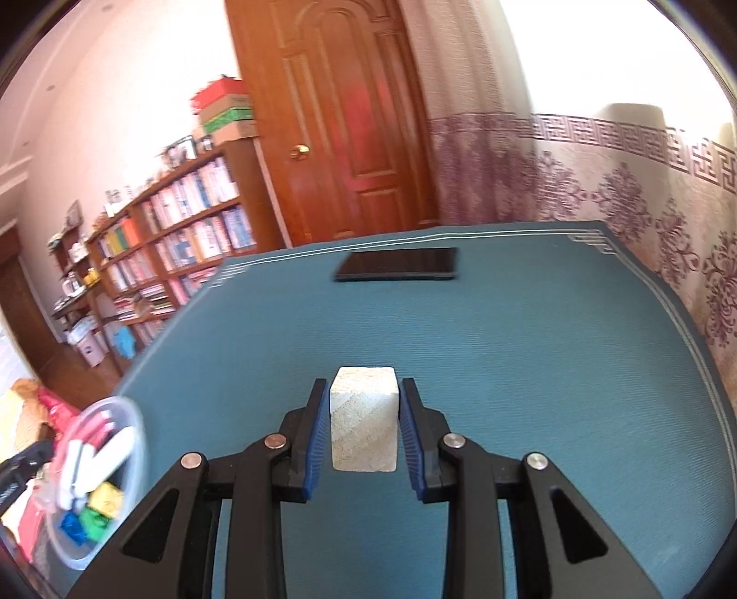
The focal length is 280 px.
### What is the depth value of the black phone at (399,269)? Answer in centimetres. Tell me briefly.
The black phone at (399,269) sits 36.0 cm from the camera.

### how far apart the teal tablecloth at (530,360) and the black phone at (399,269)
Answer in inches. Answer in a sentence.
The Euclidean distance from the teal tablecloth at (530,360) to the black phone at (399,269) measures 8.1 in.

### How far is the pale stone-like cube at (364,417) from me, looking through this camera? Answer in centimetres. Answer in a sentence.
The z-distance from the camera to the pale stone-like cube at (364,417) is 11.4 cm.

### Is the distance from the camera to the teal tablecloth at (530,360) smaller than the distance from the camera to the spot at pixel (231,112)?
Yes

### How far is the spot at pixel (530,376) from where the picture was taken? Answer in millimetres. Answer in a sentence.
Measured from the camera, the spot at pixel (530,376) is 191 mm away.

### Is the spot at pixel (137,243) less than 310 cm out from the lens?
Yes

